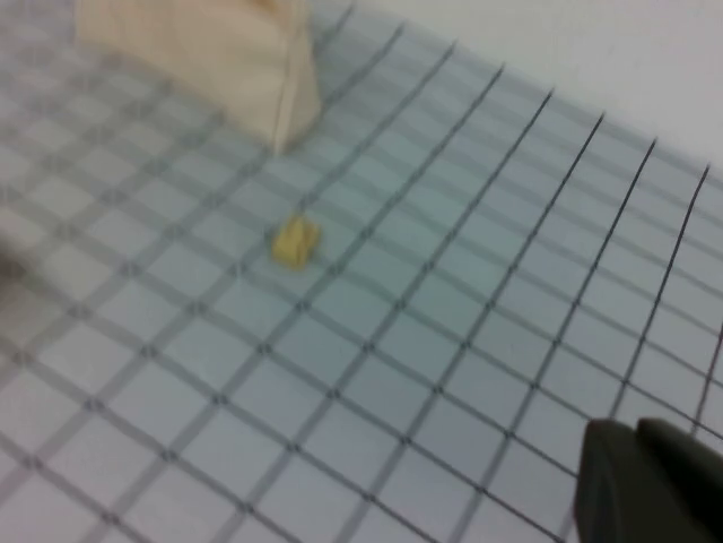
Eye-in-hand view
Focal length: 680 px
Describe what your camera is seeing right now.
I see a light surface with a grid of dark lines, a small yellow object resting on it, a beige item at the upper left, and part of a dark gripper at the lower right.
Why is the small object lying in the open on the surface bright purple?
It isn't purple; it's yellow.
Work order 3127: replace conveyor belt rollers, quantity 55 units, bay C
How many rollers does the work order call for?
The work order calls for 55 units.
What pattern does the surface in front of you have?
It has a grid of dark crossing lines on a pale background.
Report the point-to-point distance between the point at (296, 242) and pixel (617, 458). [mm]
336 millimeters
How far from the camera would you say pixel (76, 75) is (mm)?
494 millimeters
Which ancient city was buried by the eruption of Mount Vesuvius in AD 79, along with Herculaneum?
Pompeii was buried by that eruption.
